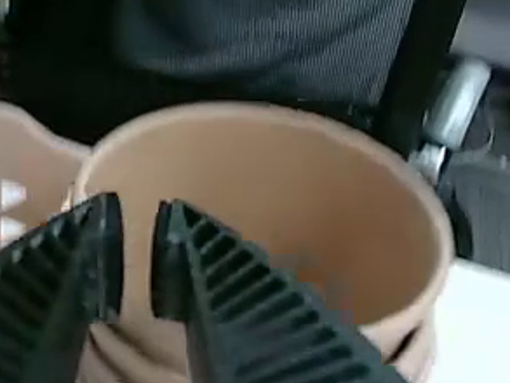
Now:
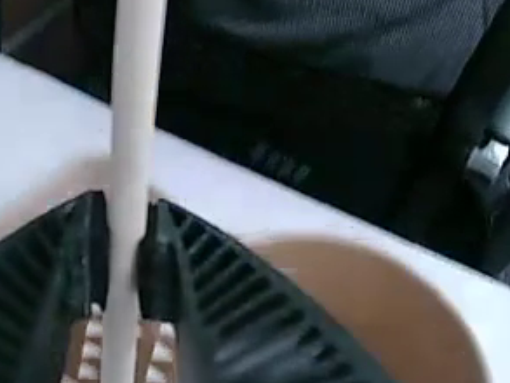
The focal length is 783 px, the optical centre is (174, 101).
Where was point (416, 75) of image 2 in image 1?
[347, 89]
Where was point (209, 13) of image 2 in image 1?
[137, 55]
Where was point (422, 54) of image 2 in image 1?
[349, 67]
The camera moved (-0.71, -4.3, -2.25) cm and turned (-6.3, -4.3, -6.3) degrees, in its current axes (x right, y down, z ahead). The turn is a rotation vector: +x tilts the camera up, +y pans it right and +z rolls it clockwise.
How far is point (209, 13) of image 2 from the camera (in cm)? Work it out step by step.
In image 1: (137, 55)
Lens distortion: small
With the camera's turn undone = (137, 55) rotated by (6.3, 4.3, 6.3) degrees = (206, -33)
Disparity in y = -33 − 13 = -46 px
Pixels from centre = -33 − 101 = -134 px
Depth = (focal length × move down − pixels from centre × move ahead) / disparity = (783 × (-4.3) − (-134) × (-2.25)) / (-46) = (-3366.9 − 301.5) / (-46) = -3668.4 / (-46) = 79.7 cm
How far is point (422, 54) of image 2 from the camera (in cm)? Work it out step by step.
In image 1: (349, 67)
Lens distortion: small
With the camera's turn undone = (349, 67) rotated by (6.3, 4.3, 6.3) degrees = (421, 2)
Disparity in y = 2 − 54 = -52 px
Pixels from centre = 2 − 101 = -99 px
Depth = (focal length × move down − pixels from centre × move ahead) / disparity = (783 × (-4.3) − (-99) × (-2.25)) / (-52) = (-3366.9 − 222.75) / (-52) = -3589.65 / (-52) = 69.0 cm
